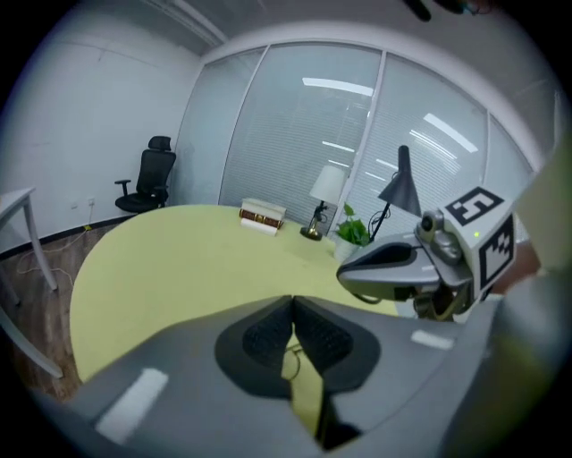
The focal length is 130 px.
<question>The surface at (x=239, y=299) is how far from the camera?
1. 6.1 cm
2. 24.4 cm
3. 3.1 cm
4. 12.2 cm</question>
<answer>2.</answer>
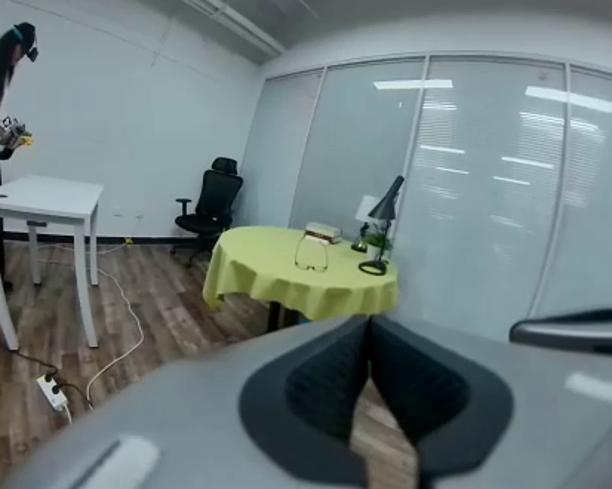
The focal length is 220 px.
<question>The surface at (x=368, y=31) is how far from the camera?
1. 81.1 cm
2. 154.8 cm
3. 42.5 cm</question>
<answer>2.</answer>
